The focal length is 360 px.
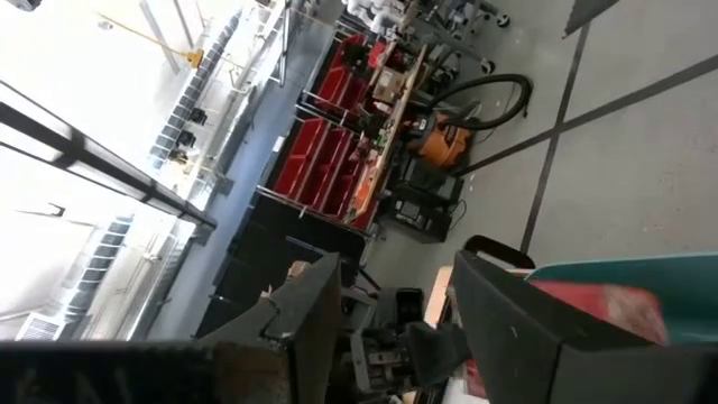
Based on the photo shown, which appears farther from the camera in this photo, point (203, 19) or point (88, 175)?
point (203, 19)

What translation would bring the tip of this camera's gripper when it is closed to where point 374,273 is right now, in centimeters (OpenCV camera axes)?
(15.4, 79.4, 419.1)

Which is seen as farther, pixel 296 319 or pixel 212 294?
pixel 212 294

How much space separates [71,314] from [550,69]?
4.555 meters

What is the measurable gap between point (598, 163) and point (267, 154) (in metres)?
3.760

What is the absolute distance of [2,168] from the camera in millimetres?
2422

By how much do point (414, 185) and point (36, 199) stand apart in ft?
9.735

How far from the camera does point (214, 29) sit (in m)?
4.034

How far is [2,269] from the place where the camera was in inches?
109.57

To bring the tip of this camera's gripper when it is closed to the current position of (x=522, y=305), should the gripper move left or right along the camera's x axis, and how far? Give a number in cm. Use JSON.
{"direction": "right", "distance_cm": 2.1}

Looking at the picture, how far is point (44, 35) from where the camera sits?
227.9 centimetres

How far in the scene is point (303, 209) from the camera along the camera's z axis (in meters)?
4.389

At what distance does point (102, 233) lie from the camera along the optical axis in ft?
11.407

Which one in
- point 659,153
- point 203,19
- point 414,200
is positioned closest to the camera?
point 659,153

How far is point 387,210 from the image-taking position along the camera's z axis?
118.41 inches

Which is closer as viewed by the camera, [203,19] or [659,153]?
[659,153]

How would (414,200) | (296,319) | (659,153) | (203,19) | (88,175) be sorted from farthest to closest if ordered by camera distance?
(203,19)
(414,200)
(88,175)
(659,153)
(296,319)

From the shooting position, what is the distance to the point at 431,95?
3.542m

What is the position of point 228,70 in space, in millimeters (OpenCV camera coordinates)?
(-1614, -1643, 4421)

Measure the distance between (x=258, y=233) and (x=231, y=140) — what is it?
119.2 cm

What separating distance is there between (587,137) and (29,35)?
3.241 metres

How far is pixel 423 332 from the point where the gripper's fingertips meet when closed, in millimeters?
278

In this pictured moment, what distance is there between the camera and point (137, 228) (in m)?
3.832

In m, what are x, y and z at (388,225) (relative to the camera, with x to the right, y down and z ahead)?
(0.248, 0.179, 3.175)

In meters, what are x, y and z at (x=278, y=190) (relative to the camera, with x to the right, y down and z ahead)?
(-0.996, -0.174, 4.447)

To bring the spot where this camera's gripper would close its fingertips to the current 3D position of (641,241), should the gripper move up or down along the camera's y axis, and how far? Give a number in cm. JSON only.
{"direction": "down", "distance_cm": 11.6}

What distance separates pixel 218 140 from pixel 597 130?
12.795ft
